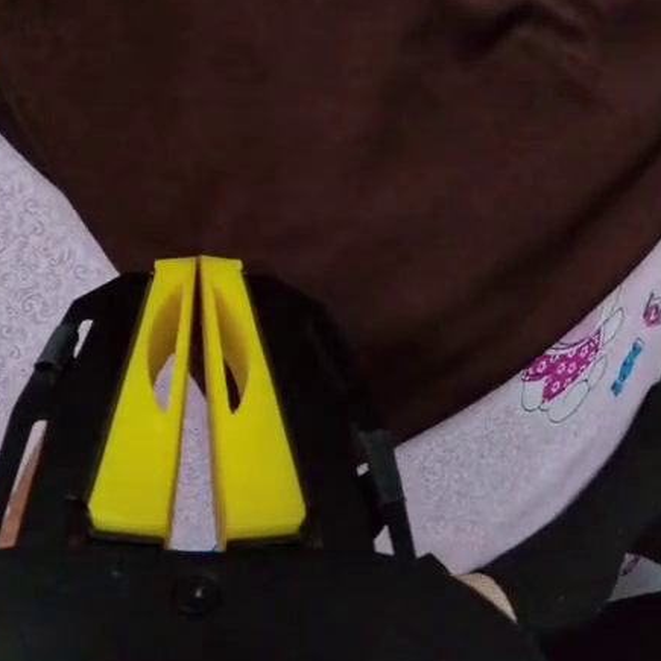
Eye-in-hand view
[request] What's the z-distance of the spot at pixel <471, 246> from the camera?
[reply] Approximately 23.1 cm.
[request] depth of the spot at pixel <487, 131>
[reply] Approximately 21.3 cm.
[request] The spot at pixel <535, 303> or the spot at pixel <210, 160>, farther from camera?
[reply] The spot at pixel <535, 303>.
[request] Along the viewing direction, how far away is the spot at pixel <339, 240>?
[reply] Approximately 20.6 cm.
